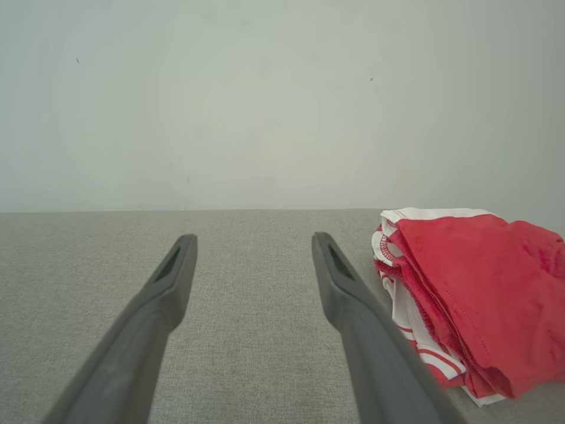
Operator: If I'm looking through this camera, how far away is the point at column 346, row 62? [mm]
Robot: 561
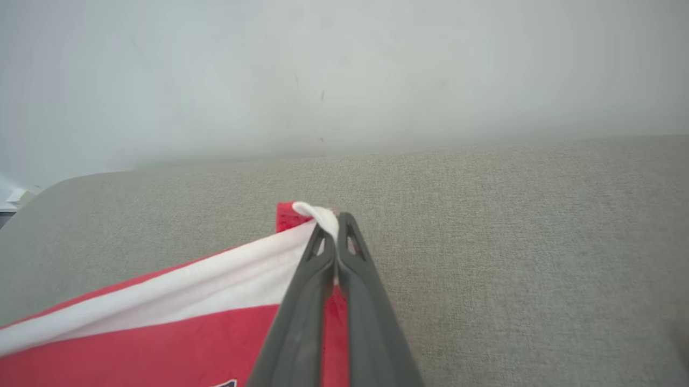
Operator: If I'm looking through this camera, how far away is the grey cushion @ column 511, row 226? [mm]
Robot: 216
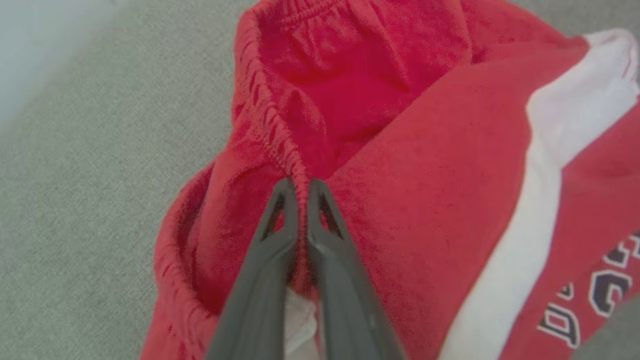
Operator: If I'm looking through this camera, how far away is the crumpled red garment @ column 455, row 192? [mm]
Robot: 117
